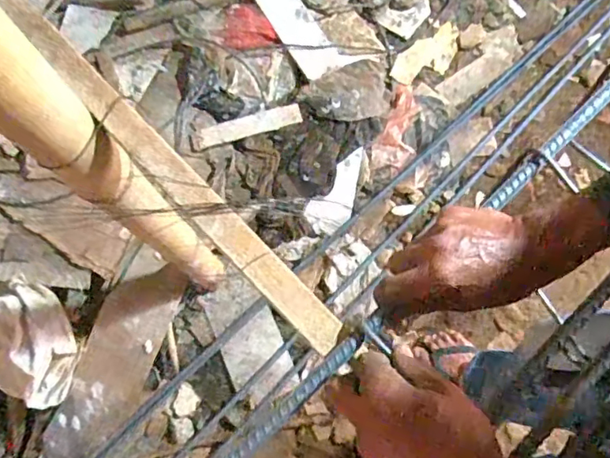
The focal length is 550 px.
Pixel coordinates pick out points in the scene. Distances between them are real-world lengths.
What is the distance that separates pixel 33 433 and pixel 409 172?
1.105m

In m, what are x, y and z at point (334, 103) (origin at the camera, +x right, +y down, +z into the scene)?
(0.071, -0.304, 1.324)

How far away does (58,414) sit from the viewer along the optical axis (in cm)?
127.9

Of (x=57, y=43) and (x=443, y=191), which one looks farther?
(x=443, y=191)

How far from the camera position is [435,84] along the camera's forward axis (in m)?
1.410

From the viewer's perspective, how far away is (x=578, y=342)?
0.464m

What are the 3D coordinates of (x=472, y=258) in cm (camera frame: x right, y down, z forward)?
(13.3, 2.4, 43.5)

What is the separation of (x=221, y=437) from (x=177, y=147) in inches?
27.29

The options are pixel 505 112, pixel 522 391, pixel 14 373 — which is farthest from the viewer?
pixel 505 112

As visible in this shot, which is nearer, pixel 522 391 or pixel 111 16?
pixel 522 391

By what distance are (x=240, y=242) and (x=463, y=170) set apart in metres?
0.973

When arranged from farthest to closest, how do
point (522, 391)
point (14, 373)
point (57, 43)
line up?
point (14, 373) > point (57, 43) > point (522, 391)

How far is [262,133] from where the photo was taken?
4.282 ft

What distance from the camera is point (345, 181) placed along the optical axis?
132.2 centimetres

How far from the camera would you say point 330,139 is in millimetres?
1305

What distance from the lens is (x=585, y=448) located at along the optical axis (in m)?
0.430

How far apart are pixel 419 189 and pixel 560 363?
911 millimetres

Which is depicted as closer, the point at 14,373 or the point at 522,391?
the point at 522,391

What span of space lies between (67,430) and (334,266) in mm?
738

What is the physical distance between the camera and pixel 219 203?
19.81 inches

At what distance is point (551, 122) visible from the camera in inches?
53.85

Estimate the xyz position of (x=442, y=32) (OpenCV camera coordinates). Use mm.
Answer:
(362, -517, 1438)

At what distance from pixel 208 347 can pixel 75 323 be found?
12.14 inches
